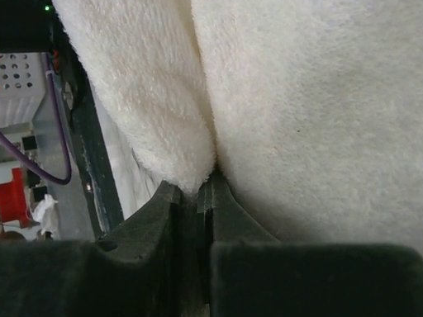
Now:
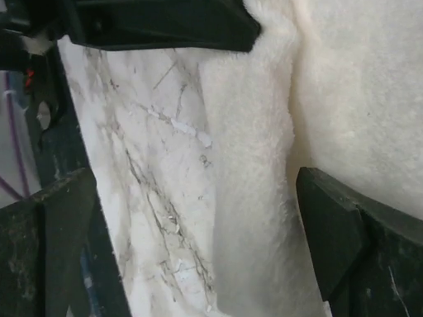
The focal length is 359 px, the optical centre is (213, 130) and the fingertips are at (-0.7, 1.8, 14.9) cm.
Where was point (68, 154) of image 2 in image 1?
[90, 135]
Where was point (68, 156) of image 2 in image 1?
[91, 137]
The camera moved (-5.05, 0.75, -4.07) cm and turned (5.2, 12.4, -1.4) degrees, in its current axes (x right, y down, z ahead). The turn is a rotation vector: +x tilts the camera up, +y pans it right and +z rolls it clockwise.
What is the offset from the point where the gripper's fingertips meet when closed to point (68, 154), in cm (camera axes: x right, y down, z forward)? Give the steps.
In image 1: (90, 135)
Lens distortion: small
Corrected for the turn = (90, 135) rotated by (-5.2, -12.4, 1.4) degrees = (-7, 166)
Disparity in x = -7 - 68 = -75 px
Pixels from centre = -7 - 213 = -220 px
Depth = (focal length · move right - pixels from centre · move ahead) / disparity = (359 · (-5.05) - (-220) · (-4.07)) / (-75) = (-1812.95 - 895.4) / (-75) = -2708.35 / (-75) = 36.1 cm
Right of the camera = (x - centre x) · depth / focal length = (68 - 213) · 36.1 / 359 = -14.6 cm
Down from the camera = (y - centre y) · depth / focal length = (154 - 130) · 36.1 / 359 = 2.4 cm
From the fingertips = (right, down, depth) - fingertips = (-14.6, 2.4, 36.1) - (-0.7, 1.8, 14.9) = (-13.9, 0.6, 21.2) cm
Would closing now pinch that exact spot? no
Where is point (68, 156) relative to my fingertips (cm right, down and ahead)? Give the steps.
In image 1: (91, 137)
Lens distortion: small
Corrected for the turn = (91, 137) rotated by (-5.2, -12.4, 1.4) degrees = (-6, 168)
Disparity in x = -6 - 68 = -74 px
Pixels from centre = -6 - 213 = -219 px
Depth = (focal length · move right - pixels from centre · move ahead) / disparity = (359 · (-5.05) - (-219) · (-4.07)) / (-74) = (-1812.95 - 891.33) / (-74) = -2704.28 / (-74) = 36.5 cm
Right of the camera = (x - centre x) · depth / focal length = (68 - 213) · 36.5 / 359 = -14.7 cm
Down from the camera = (y - centre y) · depth / focal length = (156 - 130) · 36.5 / 359 = 2.6 cm
From the fingertips = (right, down, depth) - fingertips = (-14.7, 2.6, 36.5) - (-0.7, 1.8, 14.9) = (-14.0, 0.8, 21.6) cm
Would closing now pinch that exact spot? no
